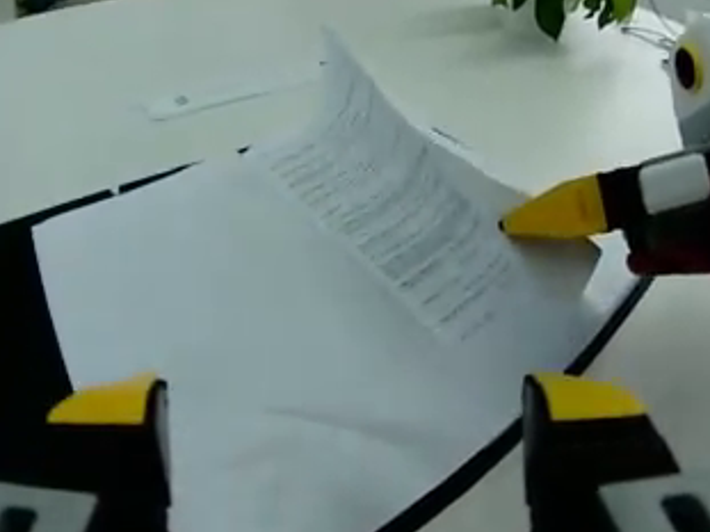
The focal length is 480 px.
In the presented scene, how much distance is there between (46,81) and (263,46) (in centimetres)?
31.0

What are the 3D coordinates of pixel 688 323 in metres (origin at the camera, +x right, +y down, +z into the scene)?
(0.247, 0.057, 0.298)

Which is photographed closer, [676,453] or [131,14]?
[676,453]

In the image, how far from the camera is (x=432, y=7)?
90.5 centimetres

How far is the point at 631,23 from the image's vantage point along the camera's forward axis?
3.666 ft

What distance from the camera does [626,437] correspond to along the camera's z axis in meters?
0.08

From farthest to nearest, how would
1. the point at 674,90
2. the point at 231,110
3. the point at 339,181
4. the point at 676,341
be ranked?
the point at 231,110 > the point at 339,181 > the point at 676,341 > the point at 674,90

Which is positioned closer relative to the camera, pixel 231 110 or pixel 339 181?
pixel 339 181

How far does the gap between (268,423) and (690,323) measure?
300 mm

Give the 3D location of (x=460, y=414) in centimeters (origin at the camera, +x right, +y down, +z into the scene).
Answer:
(5.3, 7.7, 23.5)

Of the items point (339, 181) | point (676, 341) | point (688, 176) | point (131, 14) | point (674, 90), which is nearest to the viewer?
point (688, 176)

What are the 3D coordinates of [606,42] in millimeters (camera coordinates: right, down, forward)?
(575, -472, 889)

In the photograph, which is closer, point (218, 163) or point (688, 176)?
point (688, 176)

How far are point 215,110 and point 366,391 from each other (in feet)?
1.13

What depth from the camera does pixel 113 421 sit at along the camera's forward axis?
85 millimetres

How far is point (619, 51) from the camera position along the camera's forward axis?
33.07 inches

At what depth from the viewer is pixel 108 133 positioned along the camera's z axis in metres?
0.41

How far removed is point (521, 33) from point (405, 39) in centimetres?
28.2

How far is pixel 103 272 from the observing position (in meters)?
0.28

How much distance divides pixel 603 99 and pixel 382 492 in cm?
62.8

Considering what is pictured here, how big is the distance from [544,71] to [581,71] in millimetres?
86

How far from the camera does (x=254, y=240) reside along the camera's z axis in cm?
31.7

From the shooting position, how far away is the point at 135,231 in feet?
1.03
